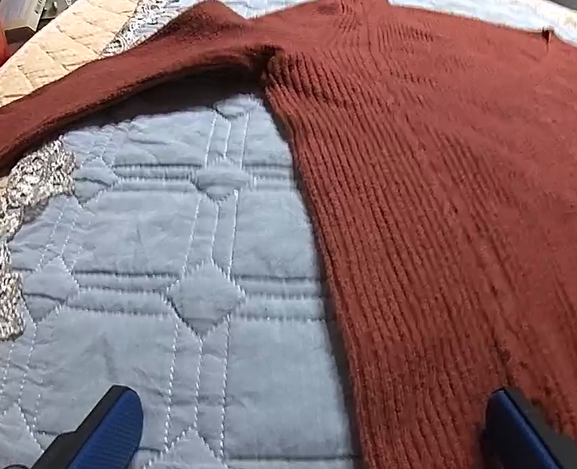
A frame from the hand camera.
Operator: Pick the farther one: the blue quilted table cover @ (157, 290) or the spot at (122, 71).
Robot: spot at (122, 71)
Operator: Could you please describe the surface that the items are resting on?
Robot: It is a quilted cover with stitched lines and diamond shapes, with lacy trim towards the left.
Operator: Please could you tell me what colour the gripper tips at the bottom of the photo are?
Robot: Dark blue and black
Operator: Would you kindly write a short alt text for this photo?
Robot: A ribbed knit top lies spread out on a quilted cover, with two gripper tips visible at the bottom edge.
